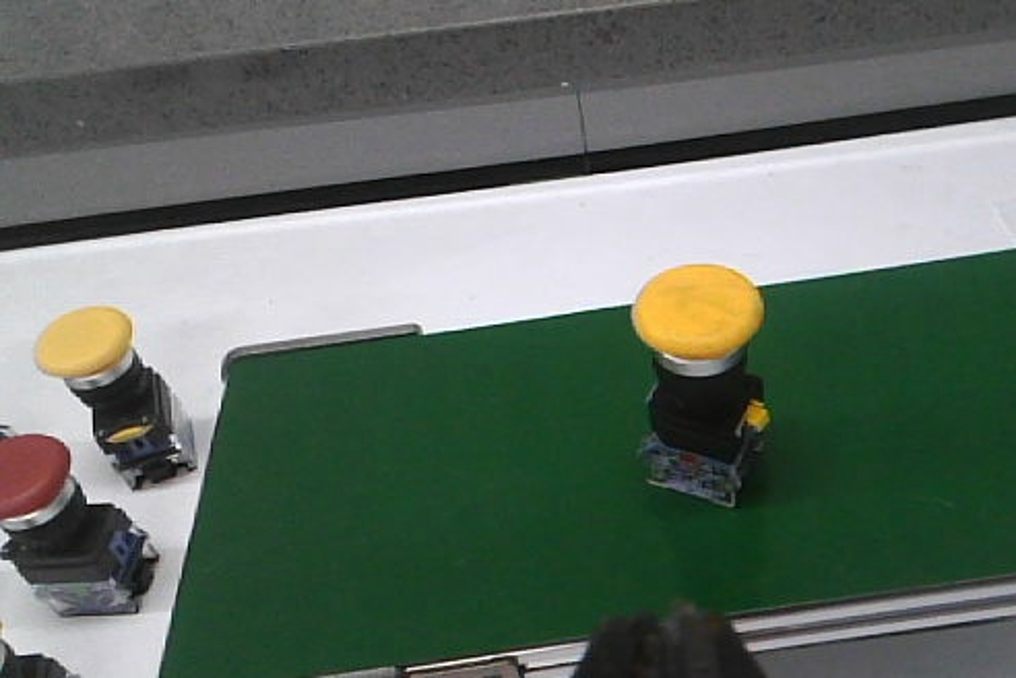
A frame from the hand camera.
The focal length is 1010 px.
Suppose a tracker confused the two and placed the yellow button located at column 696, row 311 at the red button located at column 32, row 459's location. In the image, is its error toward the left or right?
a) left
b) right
a) left
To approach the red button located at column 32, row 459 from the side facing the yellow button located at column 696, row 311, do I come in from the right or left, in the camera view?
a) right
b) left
a) right
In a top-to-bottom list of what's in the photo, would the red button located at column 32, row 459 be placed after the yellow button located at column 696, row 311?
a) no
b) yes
b) yes
